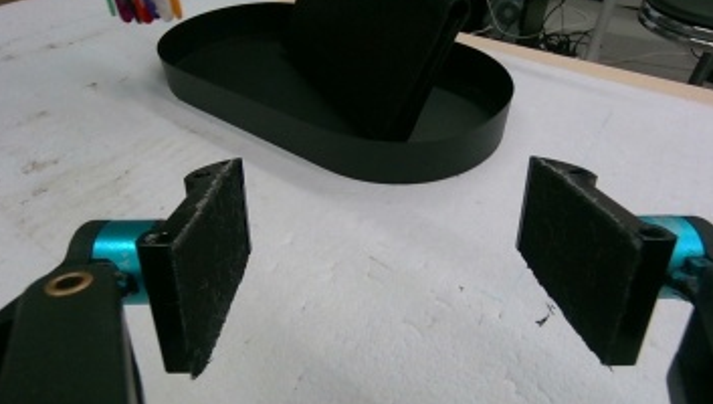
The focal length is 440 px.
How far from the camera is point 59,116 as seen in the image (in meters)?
0.331

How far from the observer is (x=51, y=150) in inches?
11.62

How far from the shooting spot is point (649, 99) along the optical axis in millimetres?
333

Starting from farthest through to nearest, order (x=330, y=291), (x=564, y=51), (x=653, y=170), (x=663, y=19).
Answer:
1. (x=564, y=51)
2. (x=663, y=19)
3. (x=653, y=170)
4. (x=330, y=291)

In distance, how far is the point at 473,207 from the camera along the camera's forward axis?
0.245 metres

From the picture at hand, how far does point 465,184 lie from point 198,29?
0.957 feet

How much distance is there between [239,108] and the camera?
11.56 inches

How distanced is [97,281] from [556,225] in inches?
3.52

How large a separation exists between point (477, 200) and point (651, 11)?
0.876 metres

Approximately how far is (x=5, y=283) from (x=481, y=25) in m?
1.727

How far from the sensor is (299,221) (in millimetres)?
239

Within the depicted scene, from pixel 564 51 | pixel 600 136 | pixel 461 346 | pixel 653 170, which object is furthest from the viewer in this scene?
pixel 564 51

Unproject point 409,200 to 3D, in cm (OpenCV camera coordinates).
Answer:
(3.0, 0.0, 25.0)

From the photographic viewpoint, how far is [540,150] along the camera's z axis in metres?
0.285

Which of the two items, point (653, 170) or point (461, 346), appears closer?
point (461, 346)

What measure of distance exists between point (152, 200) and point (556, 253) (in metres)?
0.227

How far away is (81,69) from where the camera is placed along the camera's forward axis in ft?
1.286

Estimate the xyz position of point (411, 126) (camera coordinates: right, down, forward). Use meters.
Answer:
(0.034, -0.048, 0.279)

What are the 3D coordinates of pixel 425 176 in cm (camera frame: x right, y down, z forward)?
(4.0, -1.5, 25.9)

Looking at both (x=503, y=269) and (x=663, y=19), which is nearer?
(x=503, y=269)

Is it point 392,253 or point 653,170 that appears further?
point 653,170

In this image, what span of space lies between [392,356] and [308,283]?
0.053 metres

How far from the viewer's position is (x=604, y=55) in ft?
6.178
